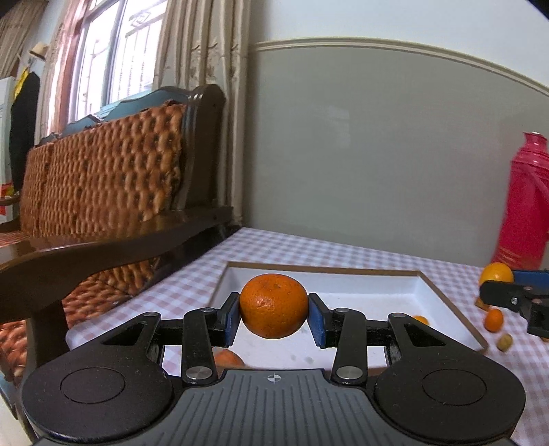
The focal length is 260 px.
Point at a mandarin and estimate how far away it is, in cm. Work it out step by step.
Location: (273, 305)
Opposite edges: (239, 306), (308, 306)
Apparent size = 308 − 239 = 69 px
Physical size ≈ 3.7 cm
Depth = focal length × physical size / apparent size = 260 × 3.7 / 69 = 13.9 cm
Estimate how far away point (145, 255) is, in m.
0.403
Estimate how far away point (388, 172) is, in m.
0.578
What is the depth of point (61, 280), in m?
0.242
